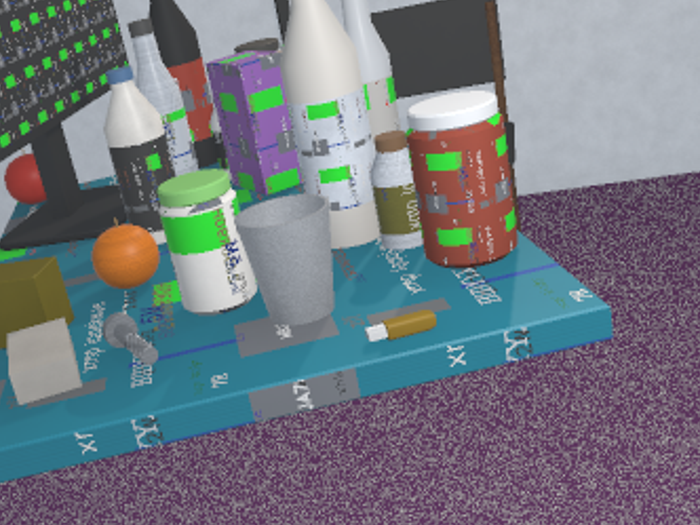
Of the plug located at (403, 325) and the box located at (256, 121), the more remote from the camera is the box.
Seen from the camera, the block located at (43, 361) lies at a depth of 32 inches.
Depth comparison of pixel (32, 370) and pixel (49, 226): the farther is pixel (49, 226).
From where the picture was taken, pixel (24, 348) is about 33 inches away.
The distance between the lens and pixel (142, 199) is 45 inches.
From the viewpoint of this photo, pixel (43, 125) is 49 inches away.
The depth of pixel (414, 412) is 99 inches.
